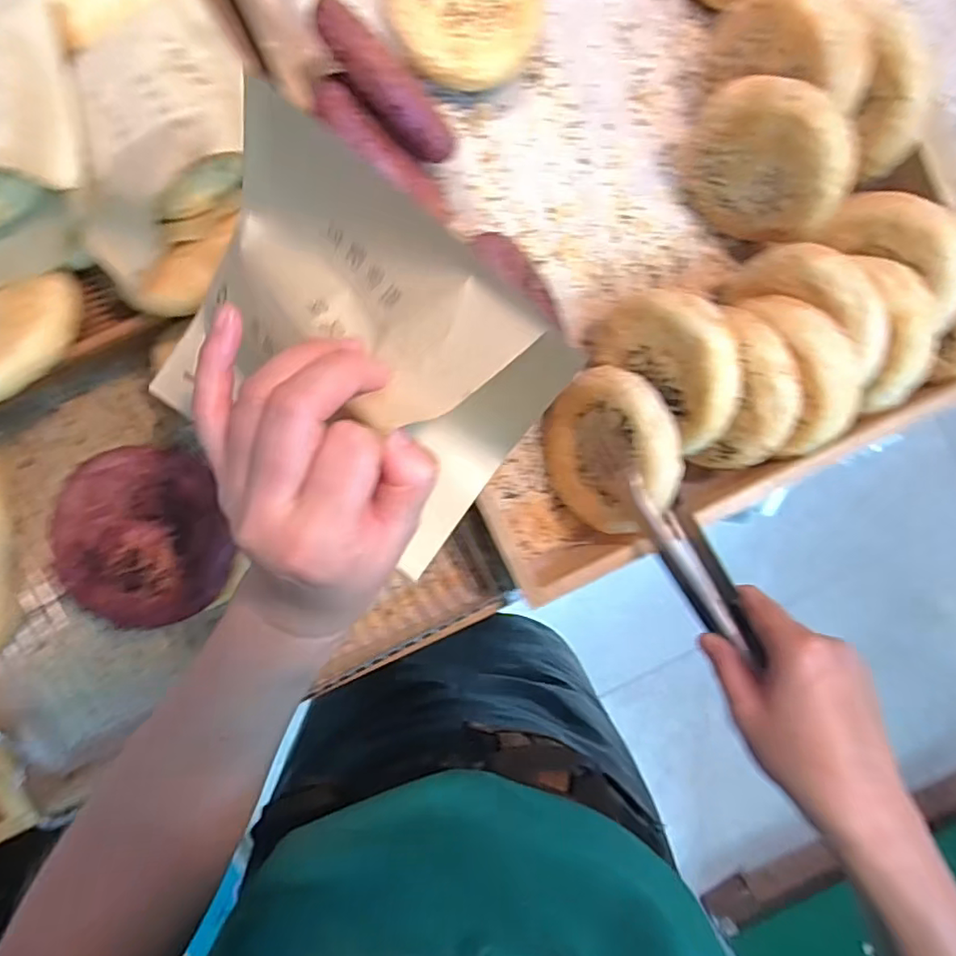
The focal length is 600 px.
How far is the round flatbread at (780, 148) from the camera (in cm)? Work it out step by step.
Opposite edges: (678, 157), (858, 157)
Actual size ~ 13.2 cm
Apparent size = 858 - 678 = 180 px
Distance = focal length * actual size / apparent size = 600 * 13.2 / 180 = 44.0 cm
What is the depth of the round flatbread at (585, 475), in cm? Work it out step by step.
Opposite edges: (610, 365), (610, 535)
Actual size ~ 12.6 cm
Apparent size = 535 - 365 = 170 px
Distance = focal length * actual size / apparent size = 600 * 12.6 / 170 = 44.5 cm
